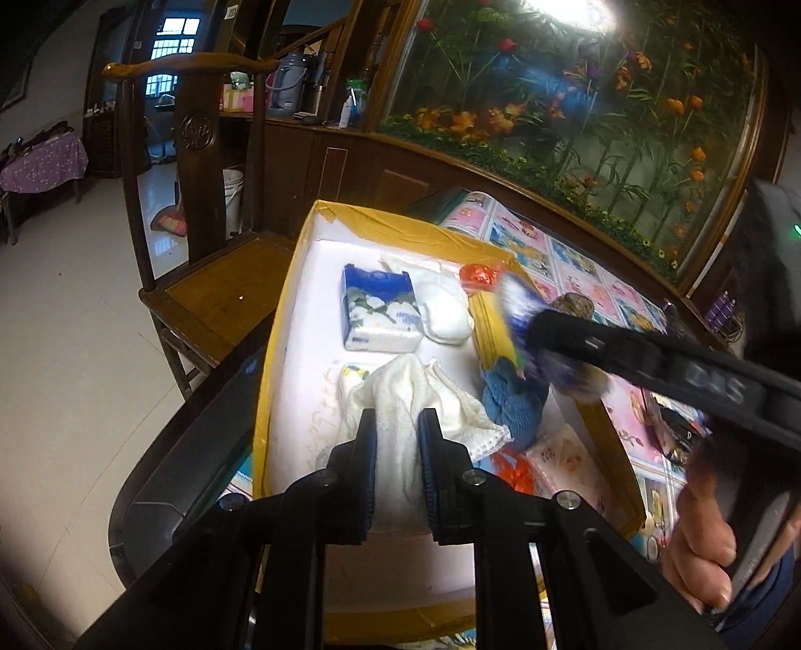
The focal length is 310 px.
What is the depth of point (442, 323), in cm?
23.7
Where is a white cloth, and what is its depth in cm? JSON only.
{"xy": [404, 387], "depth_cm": 11.6}
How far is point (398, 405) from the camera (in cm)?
11.0
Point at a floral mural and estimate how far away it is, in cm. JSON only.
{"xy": [563, 100], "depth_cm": 90.4}
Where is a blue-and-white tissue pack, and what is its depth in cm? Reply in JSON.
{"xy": [379, 305], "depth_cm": 21.5}
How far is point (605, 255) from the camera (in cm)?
117.5
